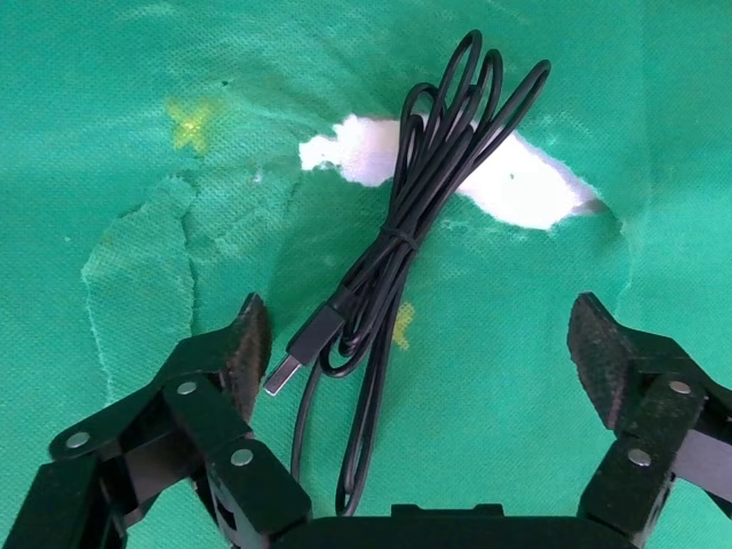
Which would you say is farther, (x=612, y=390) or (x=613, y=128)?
(x=613, y=128)

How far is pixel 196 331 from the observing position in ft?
0.54

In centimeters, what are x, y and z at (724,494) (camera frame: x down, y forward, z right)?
(4.4, 9.6, 7.2)

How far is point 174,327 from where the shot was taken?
0.539 feet

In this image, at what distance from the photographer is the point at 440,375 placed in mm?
186

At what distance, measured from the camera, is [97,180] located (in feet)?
0.52

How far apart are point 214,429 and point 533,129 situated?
0.15 meters

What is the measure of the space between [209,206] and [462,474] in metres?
0.14

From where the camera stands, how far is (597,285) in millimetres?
194

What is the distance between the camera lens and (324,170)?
0.548 ft

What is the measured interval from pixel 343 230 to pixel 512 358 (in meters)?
0.08

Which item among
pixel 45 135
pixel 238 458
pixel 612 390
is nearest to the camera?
pixel 238 458

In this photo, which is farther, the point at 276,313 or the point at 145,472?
the point at 276,313

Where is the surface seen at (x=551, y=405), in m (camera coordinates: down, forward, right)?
(0.052, 0.196, 0.074)

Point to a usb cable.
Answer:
(402, 245)

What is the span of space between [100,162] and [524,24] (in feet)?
0.50

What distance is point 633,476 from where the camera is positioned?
7.6 centimetres

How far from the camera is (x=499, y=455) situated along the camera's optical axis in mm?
193
